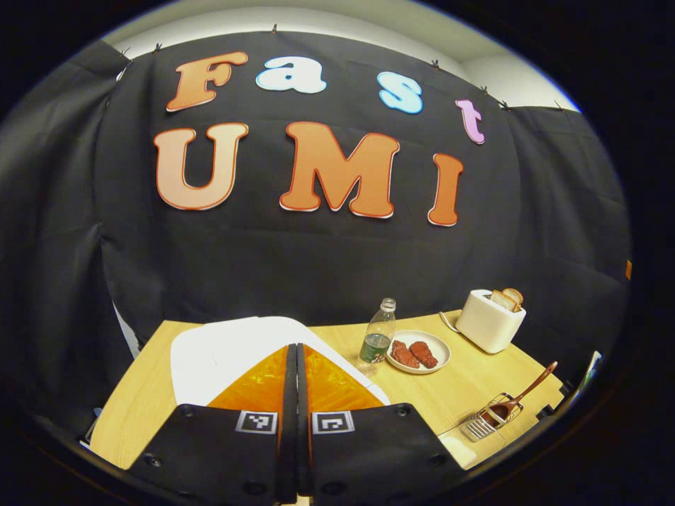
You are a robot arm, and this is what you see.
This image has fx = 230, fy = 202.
Point (426, 339) is how far from the camera in meters? Tell me briefly. Close to 0.602 meters.
depth from camera for point (257, 417)
Give it in meters. Tell me briefly. 0.061 meters or so.
Compared with point (327, 407), is point (380, 128) closer to the camera? Write 1 for yes and 0 for no. 0
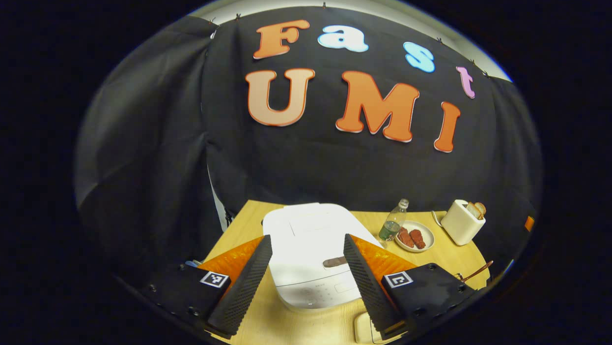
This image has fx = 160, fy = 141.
Point (261, 114) is how far from the camera in meters? Tell me briefly. Close to 0.643 meters.
depth from camera for point (214, 182)
Give it in meters. Tell me briefly. 0.834 meters or so.
Compared with point (374, 268), is point (201, 193) closer to the camera? Write 1 for yes and 0 for no. 0
